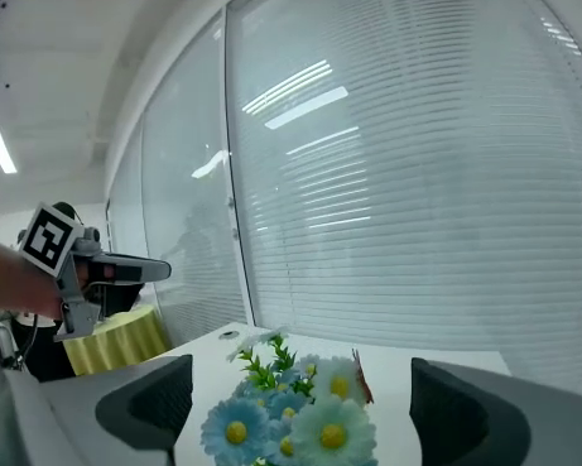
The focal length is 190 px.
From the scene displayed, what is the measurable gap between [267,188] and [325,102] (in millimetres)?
257

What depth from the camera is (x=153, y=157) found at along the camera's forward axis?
0.938 metres

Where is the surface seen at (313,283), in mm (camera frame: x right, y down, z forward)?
(56, 124, 452)

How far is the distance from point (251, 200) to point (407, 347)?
549mm

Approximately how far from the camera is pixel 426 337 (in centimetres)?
29.7

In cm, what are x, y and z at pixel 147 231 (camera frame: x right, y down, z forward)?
(-89.1, -3.3, 103.7)

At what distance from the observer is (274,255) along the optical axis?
0.518 meters

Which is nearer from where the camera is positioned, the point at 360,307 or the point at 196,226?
the point at 360,307

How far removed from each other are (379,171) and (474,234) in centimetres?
20.9

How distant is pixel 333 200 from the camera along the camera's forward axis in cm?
41.1

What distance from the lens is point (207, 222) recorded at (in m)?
0.679

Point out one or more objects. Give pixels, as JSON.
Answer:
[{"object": "flowers", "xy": [294, 436]}]

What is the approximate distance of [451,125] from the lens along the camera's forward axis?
26.3 cm

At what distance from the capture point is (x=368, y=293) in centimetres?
37.3

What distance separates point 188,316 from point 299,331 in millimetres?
667

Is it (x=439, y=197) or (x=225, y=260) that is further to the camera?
(x=225, y=260)

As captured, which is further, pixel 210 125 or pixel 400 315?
pixel 210 125

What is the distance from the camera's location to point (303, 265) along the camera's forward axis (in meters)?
0.466
